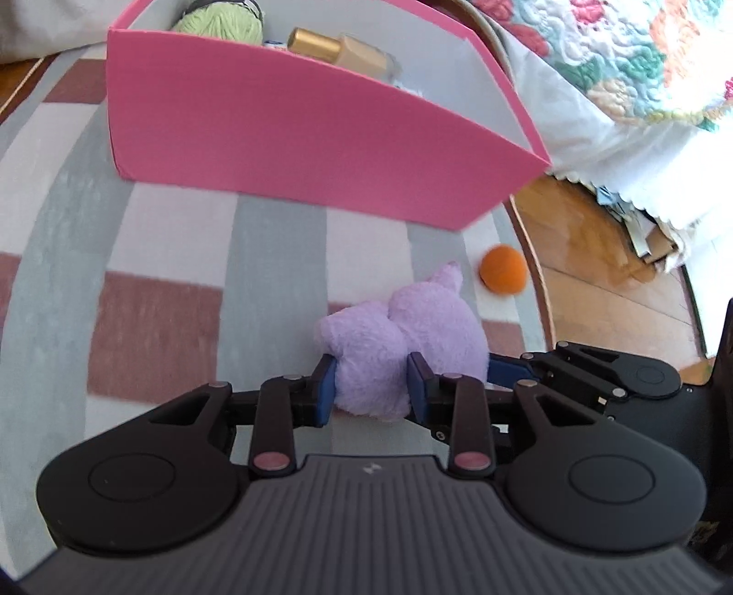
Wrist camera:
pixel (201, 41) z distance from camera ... 10.3cm
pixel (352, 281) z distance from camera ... 22.1cm
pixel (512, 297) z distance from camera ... 30.2cm
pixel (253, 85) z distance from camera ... 13.1cm
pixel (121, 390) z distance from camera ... 12.8cm
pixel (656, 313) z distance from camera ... 60.5cm
